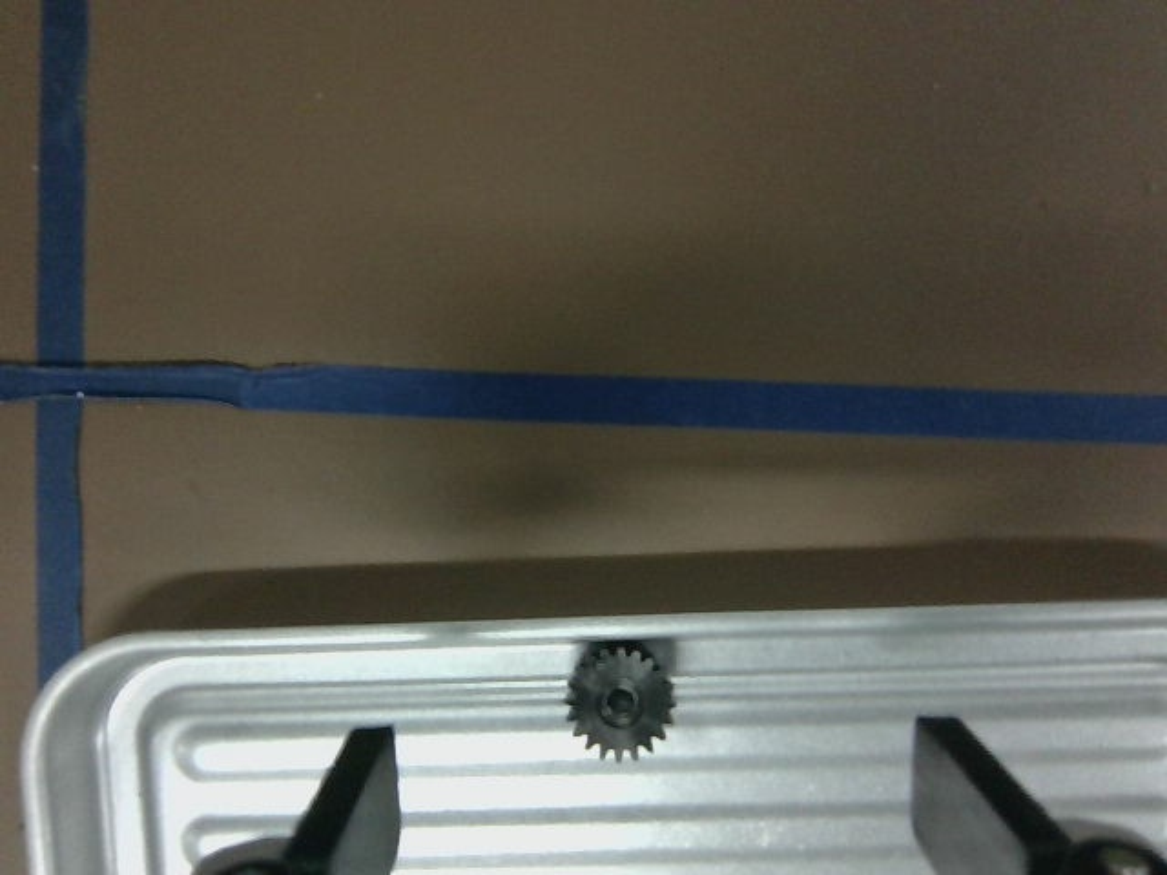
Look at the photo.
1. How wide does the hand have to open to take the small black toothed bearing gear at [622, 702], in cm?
Approx. 2.0 centimeters.
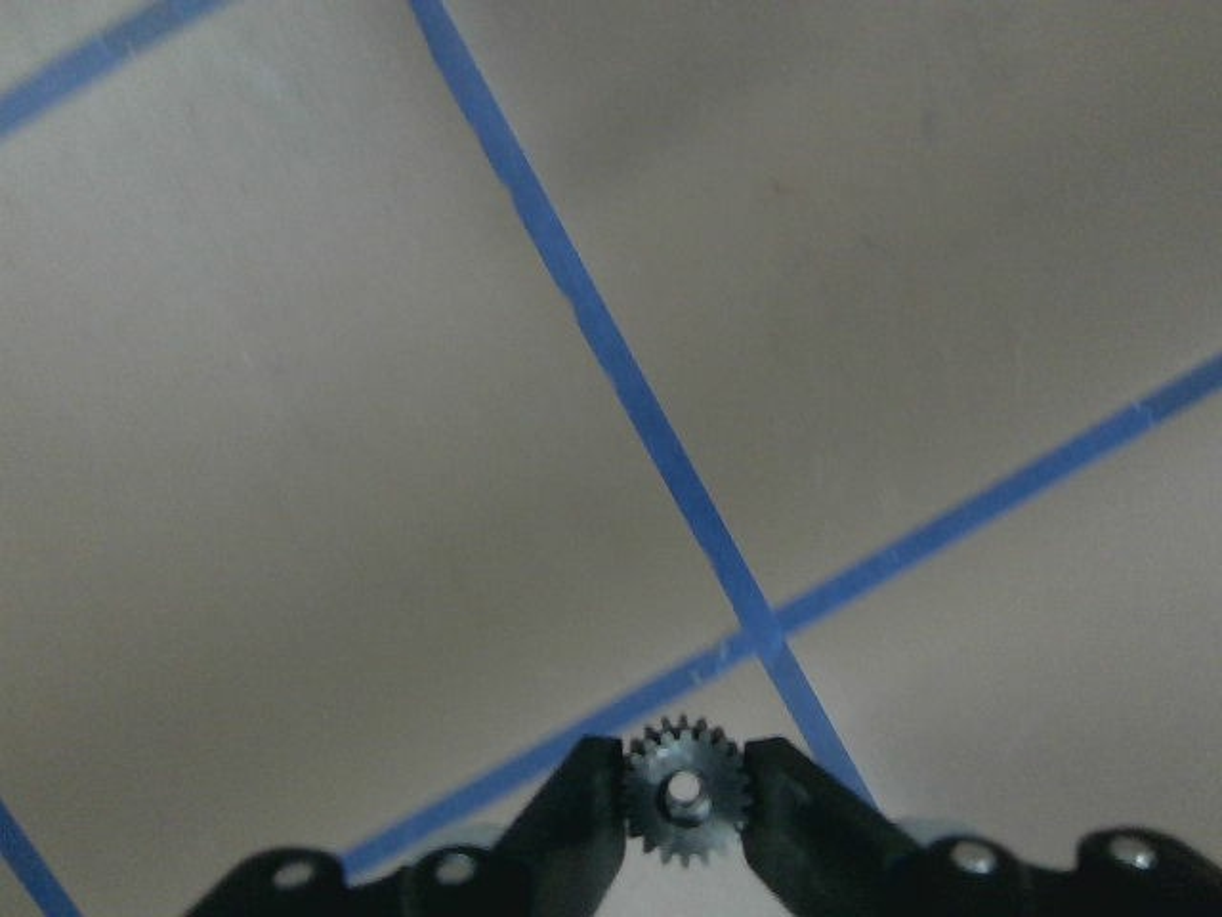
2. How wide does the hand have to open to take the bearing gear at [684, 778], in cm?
Approx. 1.9 centimeters.
